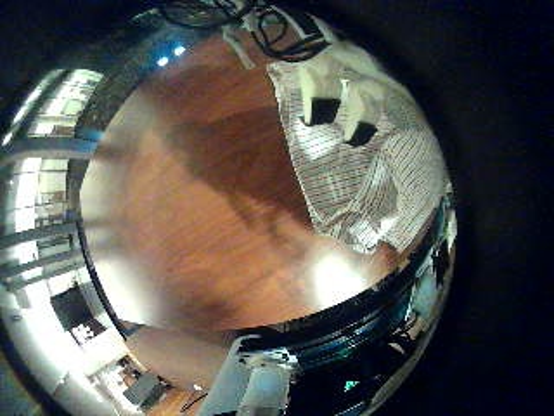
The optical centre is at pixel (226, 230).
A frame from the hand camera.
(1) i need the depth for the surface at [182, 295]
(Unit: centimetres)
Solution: around 19.3 cm
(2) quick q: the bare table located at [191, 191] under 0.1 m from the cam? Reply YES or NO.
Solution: NO
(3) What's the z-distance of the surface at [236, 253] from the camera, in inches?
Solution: around 5.9 in
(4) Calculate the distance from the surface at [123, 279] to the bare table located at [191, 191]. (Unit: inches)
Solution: around 12.0 in
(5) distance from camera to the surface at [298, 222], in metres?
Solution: around 0.121 m
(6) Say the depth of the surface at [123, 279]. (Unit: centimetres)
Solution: around 27.0 cm
